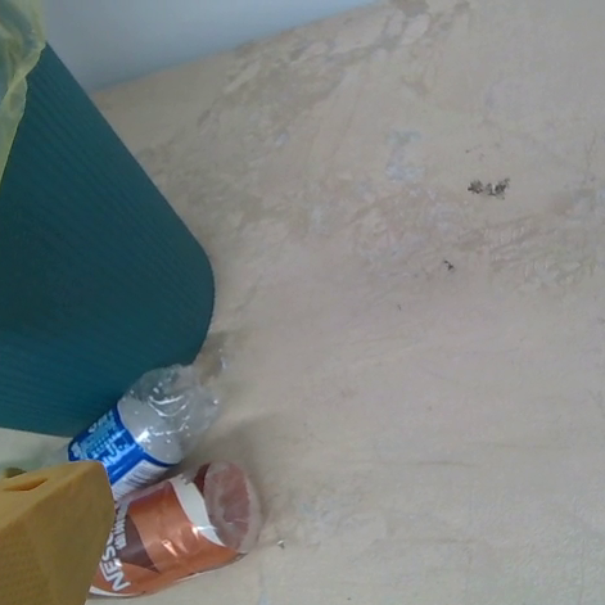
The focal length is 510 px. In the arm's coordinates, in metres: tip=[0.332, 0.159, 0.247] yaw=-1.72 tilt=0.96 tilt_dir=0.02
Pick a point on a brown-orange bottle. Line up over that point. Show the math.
Brown-orange bottle: at (175, 527)
Spot straight below the gripper: (456, 541)
Offset right in the image ≈ -0.144 m
Offset up in the image ≈ 0.005 m
Image right, in the arm's axes = (cos(yaw), sin(yaw)) = (cos(-1.72), sin(-1.72)) = (-0.149, -0.989)
Image up, in the arm's axes = (-sin(yaw), cos(yaw)) = (0.989, -0.149)
Move = offset right × image right + offset up × image up = -0.144 × (-0.149, -0.989) + 0.005 × (0.989, -0.149) = (0.026, 0.142) m
New position = tip + move = (0.332, 0.159) + (0.026, 0.142) = (0.358, 0.301) m
Distance to move = √(0.026² + 0.142²) = 0.144 m
Lined up before moving (within 0.02 m)? 0.144 ≥ 0.02, so no
